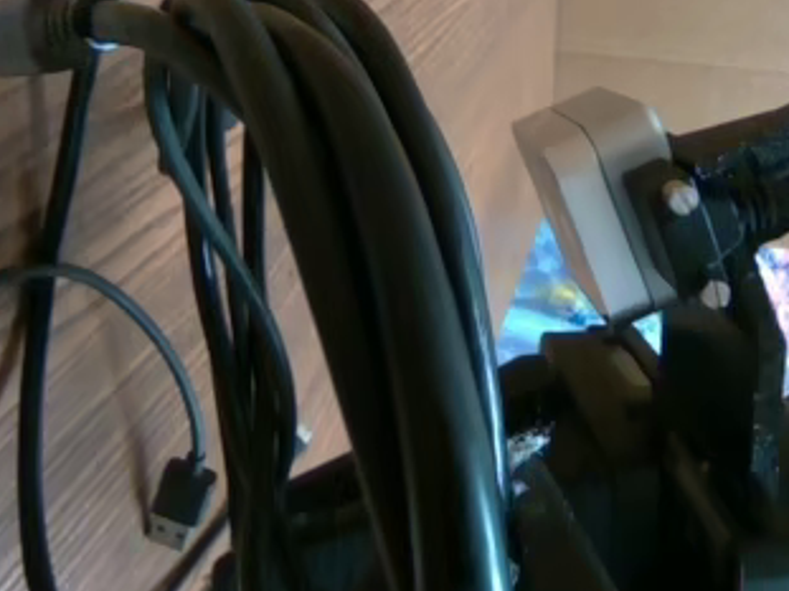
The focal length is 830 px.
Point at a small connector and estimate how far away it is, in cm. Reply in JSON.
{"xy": [186, 485], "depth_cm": 25.1}
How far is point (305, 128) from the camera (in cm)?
7.7
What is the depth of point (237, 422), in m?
0.18
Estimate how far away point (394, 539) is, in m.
0.07
